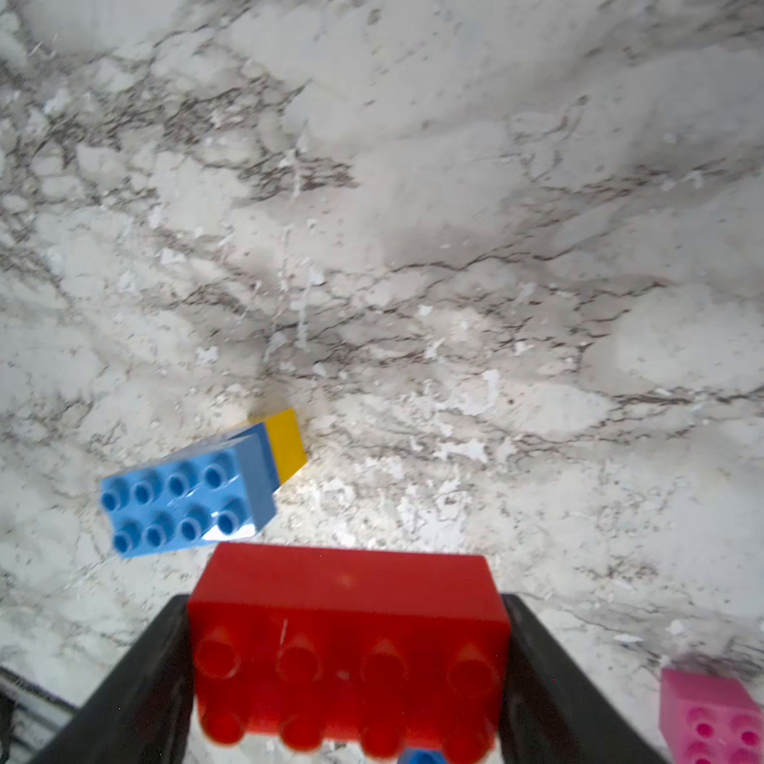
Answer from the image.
1. Someone wants to drag the blue brick at (x=188, y=500) to the long red lego brick at (x=345, y=643). Do they drag it right or left in the picture?
right
2. To get to the blue brick at (x=188, y=500), which way along the depth axis does the long red lego brick at (x=345, y=643) move, closer to the camera or farther from it?
farther
3. With an aperture of 70 mm, is the gripper too narrow for the blue brick at (x=188, y=500)? Reply YES or NO.
NO
